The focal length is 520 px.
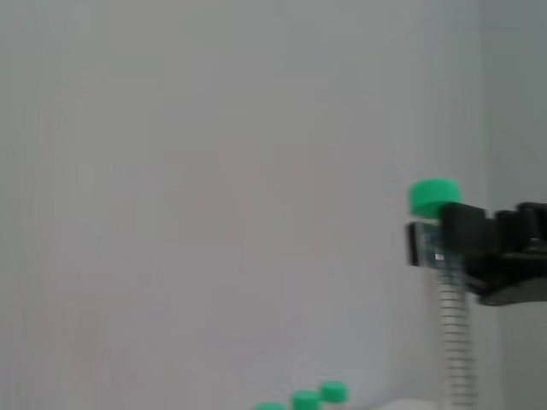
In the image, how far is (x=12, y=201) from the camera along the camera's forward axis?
0.397 metres

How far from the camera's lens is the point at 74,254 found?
423 millimetres

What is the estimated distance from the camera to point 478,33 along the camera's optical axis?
2.538 ft

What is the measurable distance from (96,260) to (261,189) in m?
0.183

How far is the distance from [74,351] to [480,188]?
1.914 ft

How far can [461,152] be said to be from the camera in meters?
0.734

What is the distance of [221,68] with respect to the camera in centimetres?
52.6

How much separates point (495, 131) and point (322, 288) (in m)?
0.368

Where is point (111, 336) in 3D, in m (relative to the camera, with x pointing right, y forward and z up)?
(-0.129, 0.433, -0.107)

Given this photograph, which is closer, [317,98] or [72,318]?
[72,318]

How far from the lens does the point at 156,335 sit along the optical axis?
0.456 meters

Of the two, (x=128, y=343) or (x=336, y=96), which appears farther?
(x=336, y=96)

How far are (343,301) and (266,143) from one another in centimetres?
19.7

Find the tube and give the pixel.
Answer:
[452,325]

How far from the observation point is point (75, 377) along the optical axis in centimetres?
41.0

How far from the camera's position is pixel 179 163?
19.19 inches

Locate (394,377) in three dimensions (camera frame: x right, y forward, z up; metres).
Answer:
(0.150, 0.622, -0.202)
